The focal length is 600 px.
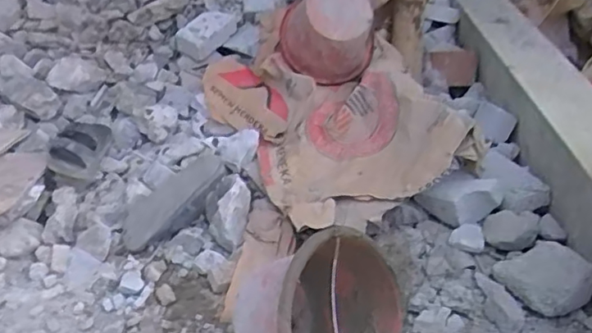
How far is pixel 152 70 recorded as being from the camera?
5.850 ft

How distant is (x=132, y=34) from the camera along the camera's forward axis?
189.3 centimetres

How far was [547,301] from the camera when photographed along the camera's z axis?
3.385 ft

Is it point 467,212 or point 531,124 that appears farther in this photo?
point 531,124

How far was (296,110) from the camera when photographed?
1576mm

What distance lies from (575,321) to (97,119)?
1221mm

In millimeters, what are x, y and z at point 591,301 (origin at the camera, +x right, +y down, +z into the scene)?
(528, 241, 1078)

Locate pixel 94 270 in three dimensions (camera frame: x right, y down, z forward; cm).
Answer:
(-38.5, 19.8, 115.6)

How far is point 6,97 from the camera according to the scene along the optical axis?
63.70 inches

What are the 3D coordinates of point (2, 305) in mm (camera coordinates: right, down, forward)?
(-536, 254, 1106)

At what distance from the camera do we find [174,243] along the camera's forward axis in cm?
122.9

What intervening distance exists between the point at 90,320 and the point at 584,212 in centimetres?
95.6

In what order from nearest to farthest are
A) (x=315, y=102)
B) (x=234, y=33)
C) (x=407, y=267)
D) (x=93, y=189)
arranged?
(x=407, y=267) < (x=93, y=189) < (x=315, y=102) < (x=234, y=33)

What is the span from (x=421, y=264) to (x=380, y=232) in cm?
11.2

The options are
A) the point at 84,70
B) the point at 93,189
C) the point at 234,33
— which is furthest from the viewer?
the point at 234,33

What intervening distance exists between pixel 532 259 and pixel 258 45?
107.9 cm

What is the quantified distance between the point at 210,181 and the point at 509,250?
611mm

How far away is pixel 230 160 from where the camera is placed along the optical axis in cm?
143.8

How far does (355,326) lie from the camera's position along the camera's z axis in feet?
3.103

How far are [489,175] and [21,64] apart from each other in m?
1.283

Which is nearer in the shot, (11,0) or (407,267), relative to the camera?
(407,267)

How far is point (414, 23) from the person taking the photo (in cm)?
186.4

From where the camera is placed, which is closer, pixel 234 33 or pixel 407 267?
pixel 407 267
